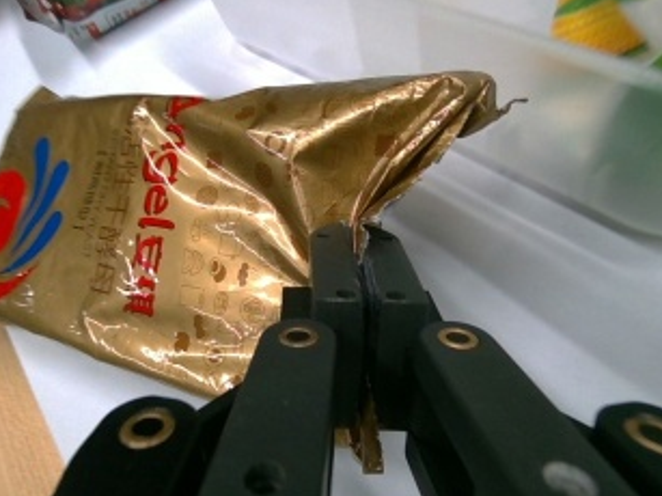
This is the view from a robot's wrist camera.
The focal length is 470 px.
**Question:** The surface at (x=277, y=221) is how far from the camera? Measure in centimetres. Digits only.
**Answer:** 10.5

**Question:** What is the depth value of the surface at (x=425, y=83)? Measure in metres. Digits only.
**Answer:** 0.090

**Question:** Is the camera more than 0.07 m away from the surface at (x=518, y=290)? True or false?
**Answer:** True

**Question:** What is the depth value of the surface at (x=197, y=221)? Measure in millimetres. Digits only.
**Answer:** 111

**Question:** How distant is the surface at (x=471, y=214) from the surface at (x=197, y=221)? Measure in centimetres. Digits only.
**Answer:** 7.7

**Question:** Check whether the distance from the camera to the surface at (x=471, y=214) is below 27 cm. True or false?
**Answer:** True

